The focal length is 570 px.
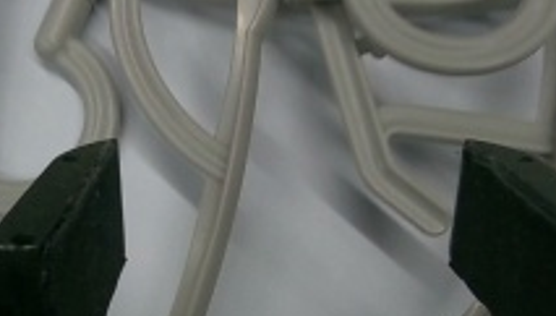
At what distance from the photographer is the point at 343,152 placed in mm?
191

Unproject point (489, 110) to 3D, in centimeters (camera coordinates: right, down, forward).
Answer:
(7.2, -1.6, 19.9)

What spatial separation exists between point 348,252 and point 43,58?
0.393 ft

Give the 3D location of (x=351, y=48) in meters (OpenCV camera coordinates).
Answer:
(0.022, -0.033, 0.173)

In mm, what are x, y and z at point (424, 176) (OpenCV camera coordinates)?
(48, 6, 191)

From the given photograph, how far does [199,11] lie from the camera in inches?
7.90

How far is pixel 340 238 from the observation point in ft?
0.601

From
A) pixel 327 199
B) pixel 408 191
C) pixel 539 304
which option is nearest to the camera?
pixel 539 304

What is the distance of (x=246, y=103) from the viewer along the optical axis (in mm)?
175

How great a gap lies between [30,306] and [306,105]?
0.454 feet

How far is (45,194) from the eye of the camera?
7.8 cm

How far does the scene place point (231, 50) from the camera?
0.198 meters

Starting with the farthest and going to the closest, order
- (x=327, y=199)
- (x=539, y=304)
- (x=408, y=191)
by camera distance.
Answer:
1. (x=327, y=199)
2. (x=408, y=191)
3. (x=539, y=304)

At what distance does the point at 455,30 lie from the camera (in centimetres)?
20.6

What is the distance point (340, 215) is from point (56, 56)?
0.354 feet

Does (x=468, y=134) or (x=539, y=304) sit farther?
(x=468, y=134)

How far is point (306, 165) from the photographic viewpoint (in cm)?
18.9

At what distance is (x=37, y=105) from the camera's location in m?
0.187

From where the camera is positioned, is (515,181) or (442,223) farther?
(442,223)

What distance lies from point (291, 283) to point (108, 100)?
8.3 centimetres

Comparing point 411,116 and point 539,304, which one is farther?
point 411,116

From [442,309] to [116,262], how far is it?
0.119m
